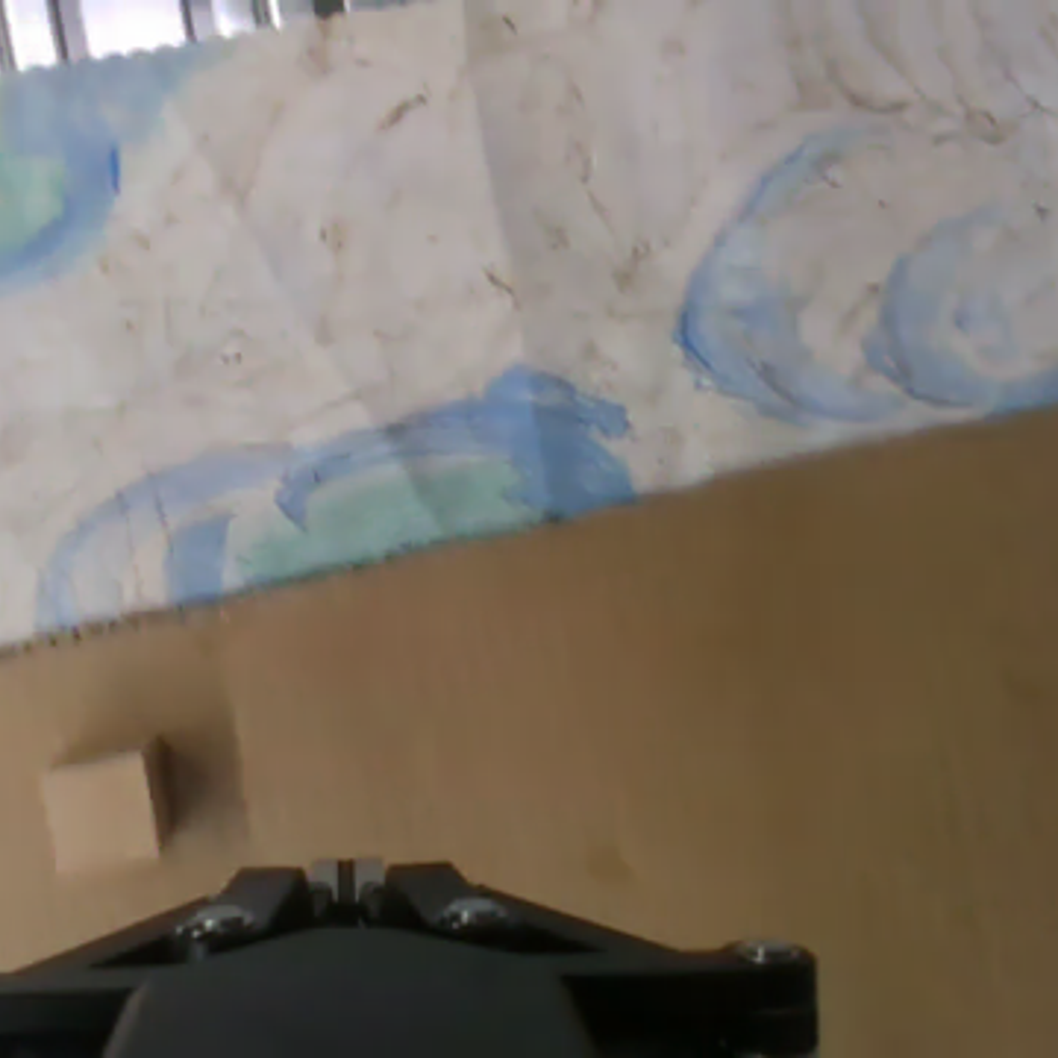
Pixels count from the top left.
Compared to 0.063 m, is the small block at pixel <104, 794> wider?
No.

